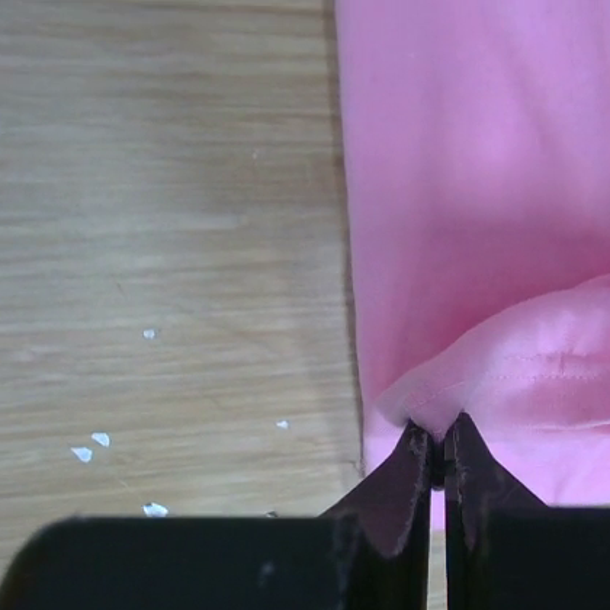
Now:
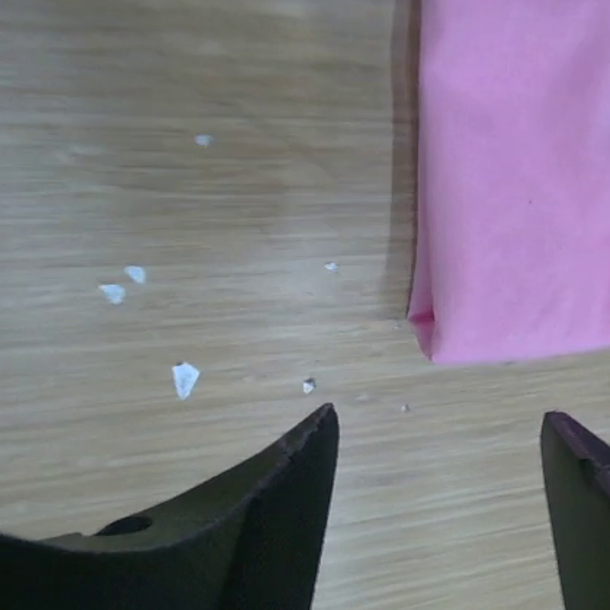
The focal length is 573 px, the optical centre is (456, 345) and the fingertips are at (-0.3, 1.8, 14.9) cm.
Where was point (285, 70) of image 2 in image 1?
[219, 272]
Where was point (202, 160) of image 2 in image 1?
[151, 349]
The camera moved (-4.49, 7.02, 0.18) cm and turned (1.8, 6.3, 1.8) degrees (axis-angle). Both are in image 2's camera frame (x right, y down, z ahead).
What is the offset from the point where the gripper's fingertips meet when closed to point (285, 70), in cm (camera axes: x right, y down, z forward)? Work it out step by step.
Same point in image 1: (219, 272)
Lens distortion: small
Corrected for the turn = (219, 272) rotated by (-1.8, -6.3, -1.8) degrees = (140, 296)
Parallax in y = 296 - 70 = 226 px
Pixels from centre = 296 - 345 = -49 px
Depth = (focal length * move down - pixels from centre * move ahead) / parallax = (573 * 7.02 - (-49) * 0.18) / 226 = (4022.46 - (-8.82)) / 226 = 4031.28 / 226 = 17.8 cm
Right of the camera: about -5.4 cm
Down from the camera: about -8.7 cm
Offset = (right, down, depth) - fingertips = (-5.4, -8.7, 17.8) - (-0.3, 1.8, 14.9) = (-5.1, -10.5, 2.9) cm
Between the fingers? no
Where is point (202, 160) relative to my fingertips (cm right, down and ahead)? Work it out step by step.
Same point in image 1: (151, 349)
Lens distortion: small
Corrected for the turn = (151, 349) rotated by (-1.8, -6.3, -1.8) degrees = (65, 379)
Parallax in y = 379 - 160 = 219 px
Pixels from centre = 379 - 345 = 34 px
Depth = (focal length * move down - pixels from centre * move ahead) / parallax = (573 * 7.02 - 34 * 0.18) / 219 = (4022.46 - 6.12) / 219 = 4016.34 / 219 = 18.3 cm
Right of the camera = (x - centre x) * depth / focal length = (202 - 456) * 18.3 / 573 = -8.1 cm
Down from the camera = (y - centre y) * depth / focal length = (160 - 345) * 18.3 / 573 = -5.9 cm
Offset = (right, down, depth) - fingertips = (-8.1, -5.9, 18.3) - (-0.3, 1.8, 14.9) = (-7.8, -7.7, 3.4) cm
Between the fingers? no
